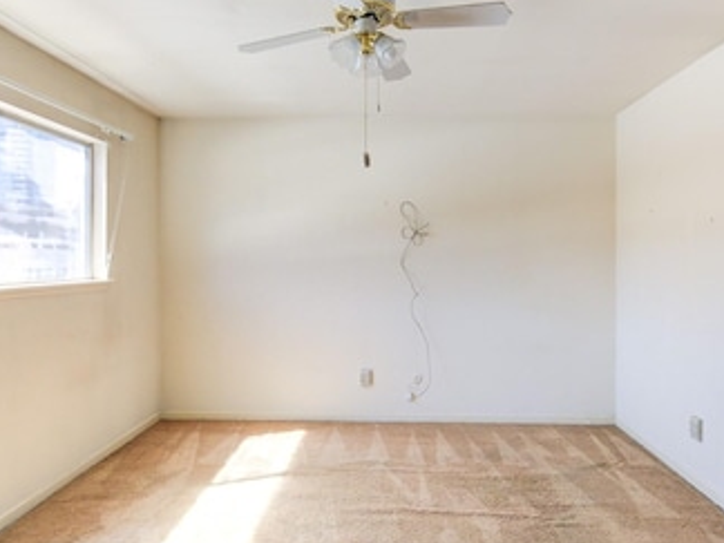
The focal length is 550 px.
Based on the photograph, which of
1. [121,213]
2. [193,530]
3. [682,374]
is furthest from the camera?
[121,213]

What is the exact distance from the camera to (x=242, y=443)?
3775 mm

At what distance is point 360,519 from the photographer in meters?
2.69

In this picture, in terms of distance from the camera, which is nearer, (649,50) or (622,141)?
(649,50)

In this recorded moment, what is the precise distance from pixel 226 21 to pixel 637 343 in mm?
3296

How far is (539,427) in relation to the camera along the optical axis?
4.08 metres

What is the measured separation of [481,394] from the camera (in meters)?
4.20

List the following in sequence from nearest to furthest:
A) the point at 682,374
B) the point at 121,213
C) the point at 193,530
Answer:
the point at 193,530
the point at 682,374
the point at 121,213

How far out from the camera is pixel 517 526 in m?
2.60

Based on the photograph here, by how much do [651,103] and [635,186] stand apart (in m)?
0.57

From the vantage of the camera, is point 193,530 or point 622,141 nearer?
point 193,530

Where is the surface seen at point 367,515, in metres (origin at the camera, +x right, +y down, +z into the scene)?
(0.03, 1.20, 2.73)

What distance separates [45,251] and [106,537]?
61.8 inches

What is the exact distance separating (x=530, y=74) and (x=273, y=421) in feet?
10.0

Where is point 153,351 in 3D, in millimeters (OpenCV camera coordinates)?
(-1575, 606, 4190)

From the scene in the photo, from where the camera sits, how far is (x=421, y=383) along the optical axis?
4.21 meters

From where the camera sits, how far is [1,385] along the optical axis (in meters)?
2.60

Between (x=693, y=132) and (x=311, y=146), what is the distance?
8.44 ft

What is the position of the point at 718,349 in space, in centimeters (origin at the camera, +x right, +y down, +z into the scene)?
(186, 41, 280)

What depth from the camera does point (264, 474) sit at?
10.6 ft

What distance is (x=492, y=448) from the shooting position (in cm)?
366

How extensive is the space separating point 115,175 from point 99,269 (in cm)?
63

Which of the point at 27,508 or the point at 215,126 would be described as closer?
the point at 27,508
